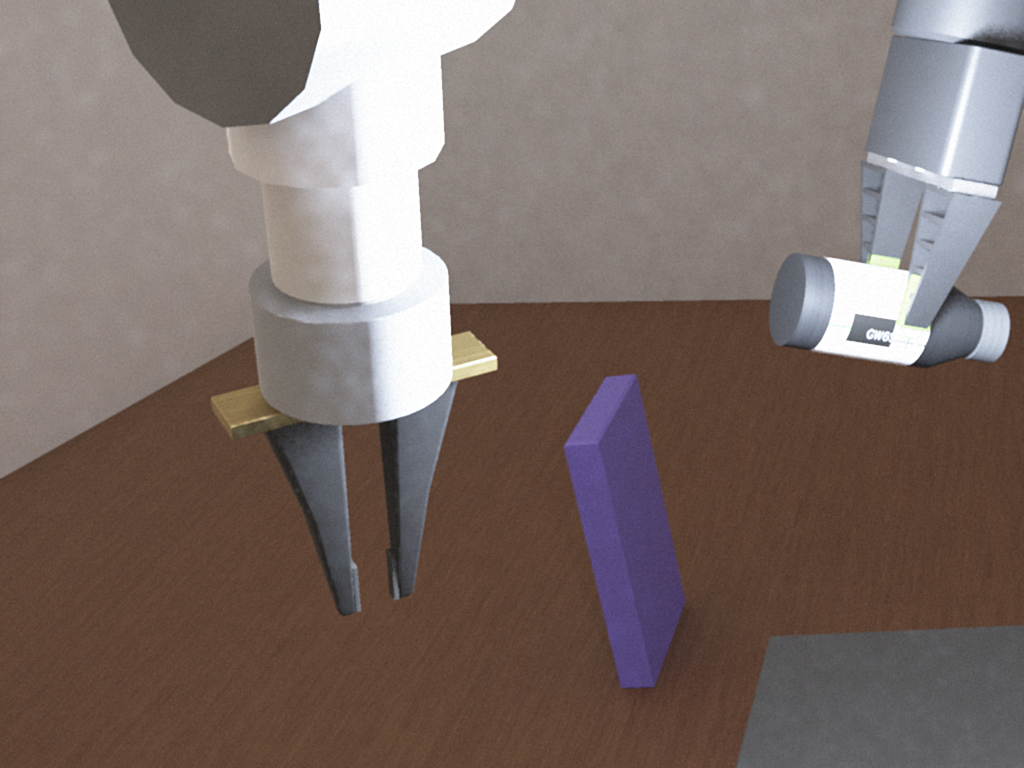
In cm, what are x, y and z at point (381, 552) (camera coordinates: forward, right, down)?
(290.5, -24.6, 31.8)

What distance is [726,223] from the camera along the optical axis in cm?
373.0

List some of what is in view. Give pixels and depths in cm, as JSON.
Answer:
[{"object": "bottle", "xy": [870, 313], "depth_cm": 72.6}]

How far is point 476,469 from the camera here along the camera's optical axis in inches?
125.03

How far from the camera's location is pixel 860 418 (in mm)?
2973

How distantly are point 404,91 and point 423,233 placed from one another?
12.557 ft

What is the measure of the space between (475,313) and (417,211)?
12.052ft

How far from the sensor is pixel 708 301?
3.841 meters

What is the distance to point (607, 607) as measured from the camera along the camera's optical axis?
2.217 metres

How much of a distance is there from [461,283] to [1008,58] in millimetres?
3636

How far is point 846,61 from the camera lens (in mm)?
3389

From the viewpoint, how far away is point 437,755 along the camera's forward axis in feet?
7.276

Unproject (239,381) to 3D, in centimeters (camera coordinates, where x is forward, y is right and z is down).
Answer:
(411.8, -72.8, -0.7)

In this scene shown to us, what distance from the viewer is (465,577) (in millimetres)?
2727

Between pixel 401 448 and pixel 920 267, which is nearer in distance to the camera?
pixel 401 448

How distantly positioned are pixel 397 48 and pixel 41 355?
142.83 inches

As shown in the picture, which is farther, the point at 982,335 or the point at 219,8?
the point at 982,335

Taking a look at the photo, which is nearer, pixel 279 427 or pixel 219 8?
pixel 219 8
